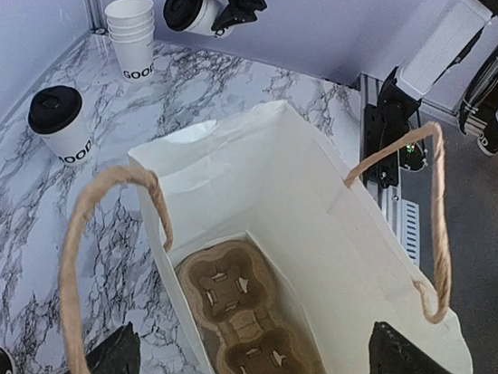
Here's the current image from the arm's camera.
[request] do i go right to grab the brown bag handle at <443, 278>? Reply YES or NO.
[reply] YES.
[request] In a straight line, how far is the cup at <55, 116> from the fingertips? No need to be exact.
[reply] Around 41 cm, I'd say.
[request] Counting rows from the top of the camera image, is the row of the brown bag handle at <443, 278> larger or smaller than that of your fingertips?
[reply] The row number is smaller for the brown bag handle at <443, 278>.
